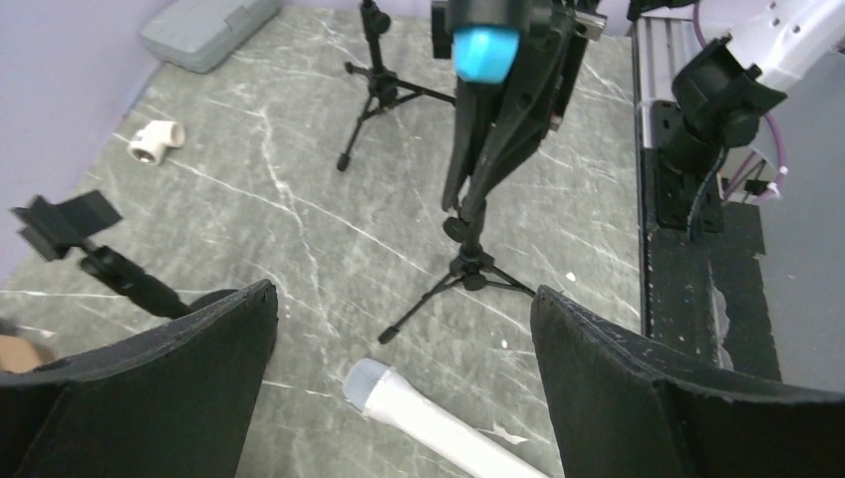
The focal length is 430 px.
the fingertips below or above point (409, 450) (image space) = above
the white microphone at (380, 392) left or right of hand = left
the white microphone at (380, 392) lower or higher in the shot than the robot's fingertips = lower
